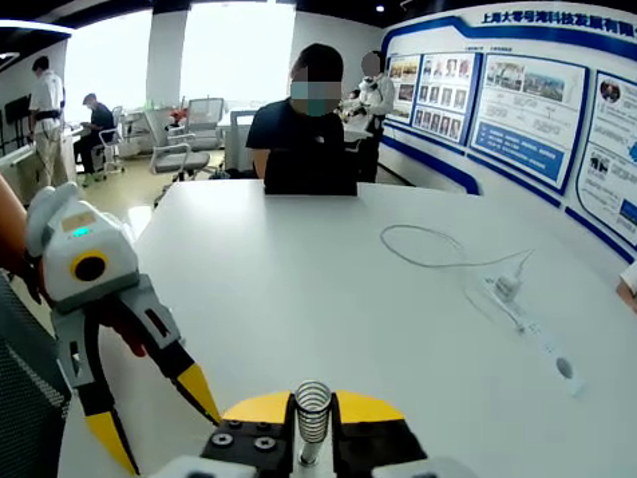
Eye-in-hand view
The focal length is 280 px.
Operator: Distance of the spring at (313, 414) relative to the person at (311, 130)? (in centimeters) Just the number.
Robot: 103
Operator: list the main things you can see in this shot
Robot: A white table with a power strip and cable, a laptop, two grippers with yellow tips, a metal spring, several people, office chairs and wall posters.
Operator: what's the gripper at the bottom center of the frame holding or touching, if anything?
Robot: It's holding a small metal coil spring between its yellow-tipped jaws.
Operator: From where this photo was taken, how far away is pixel (467, 157)? (in centimeters) Just the number.
Robot: 255
Operator: Is the spring at (313, 414) farther from the camera than the person at (311, 130), or is it the other way around?
Robot: person
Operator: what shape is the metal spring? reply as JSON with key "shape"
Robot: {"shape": "coil"}
Operator: I'm checking: pixel (407, 138) further than 200 cm from the camera? Answer yes or no.
Robot: Yes
